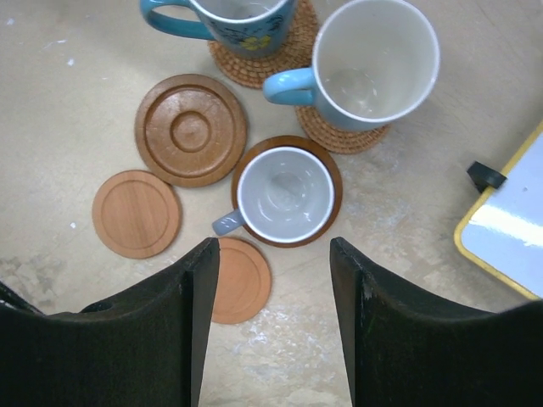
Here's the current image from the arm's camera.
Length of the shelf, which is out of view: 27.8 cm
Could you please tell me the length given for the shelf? The shelf's length is given as 27.8 cm.
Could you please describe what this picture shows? A view from above past two dark gripper fingers shows three cups and several round coasters on a pale, worn surface, with part of a yellow-edged white board at the right.
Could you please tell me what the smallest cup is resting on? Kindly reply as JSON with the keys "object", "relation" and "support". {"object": "smallest cup", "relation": "on", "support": "round brown wooden coaster"}
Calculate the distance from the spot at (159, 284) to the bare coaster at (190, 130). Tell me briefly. Close to 260 mm.
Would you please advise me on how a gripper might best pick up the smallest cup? Please grip it gently by the handle or across its rim, and keep it upright while lifting.
